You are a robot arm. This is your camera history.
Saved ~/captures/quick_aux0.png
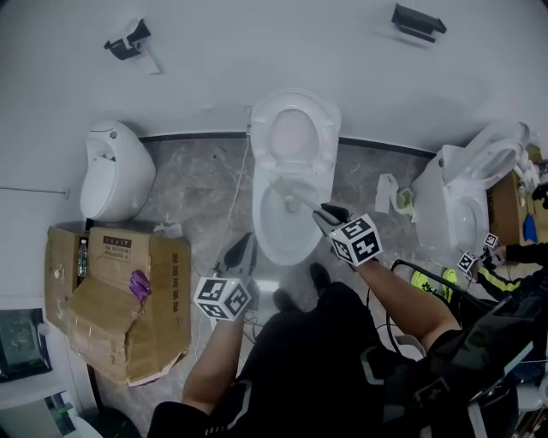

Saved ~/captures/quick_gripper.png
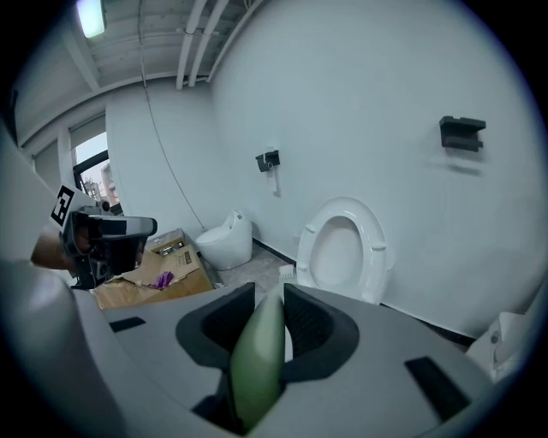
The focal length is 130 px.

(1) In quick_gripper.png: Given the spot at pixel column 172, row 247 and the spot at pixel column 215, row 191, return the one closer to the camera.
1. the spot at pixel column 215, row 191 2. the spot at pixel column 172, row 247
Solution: 2. the spot at pixel column 172, row 247
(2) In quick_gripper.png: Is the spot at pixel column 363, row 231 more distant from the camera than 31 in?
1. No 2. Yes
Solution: 1. No
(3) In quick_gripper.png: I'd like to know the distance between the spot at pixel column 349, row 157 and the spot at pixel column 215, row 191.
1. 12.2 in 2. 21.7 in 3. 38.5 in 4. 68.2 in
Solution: 4. 68.2 in
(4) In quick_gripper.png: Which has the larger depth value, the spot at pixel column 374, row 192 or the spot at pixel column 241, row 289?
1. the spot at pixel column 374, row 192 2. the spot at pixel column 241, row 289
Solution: 1. the spot at pixel column 374, row 192
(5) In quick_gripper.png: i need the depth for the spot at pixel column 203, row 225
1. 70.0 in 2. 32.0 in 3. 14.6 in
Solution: 1. 70.0 in
